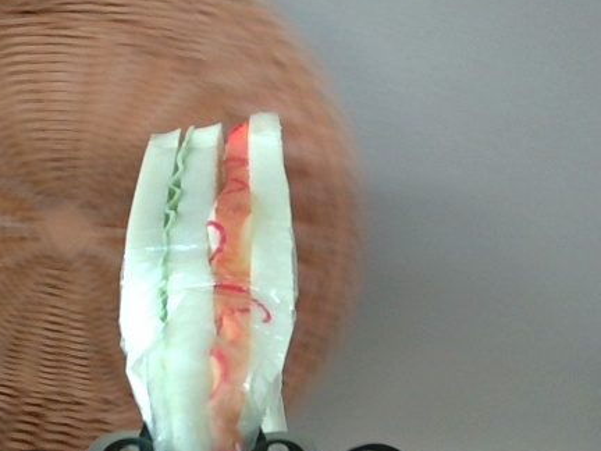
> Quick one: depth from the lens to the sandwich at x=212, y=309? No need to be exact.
About 13 cm.
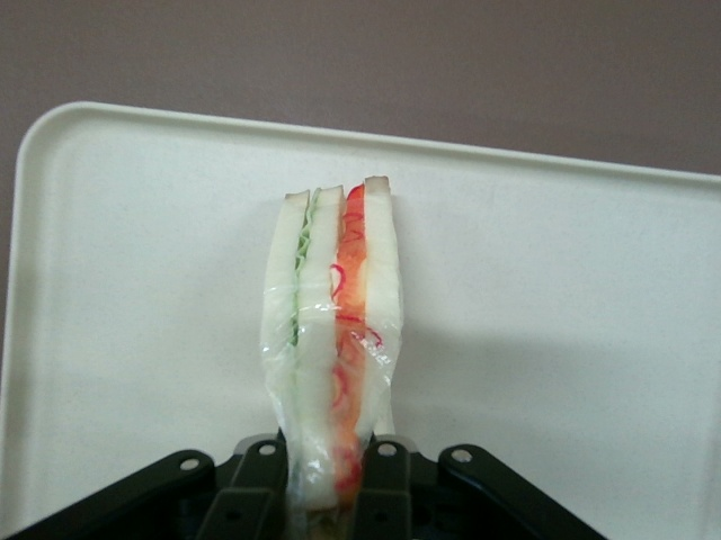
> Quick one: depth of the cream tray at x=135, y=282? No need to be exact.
About 22 cm.
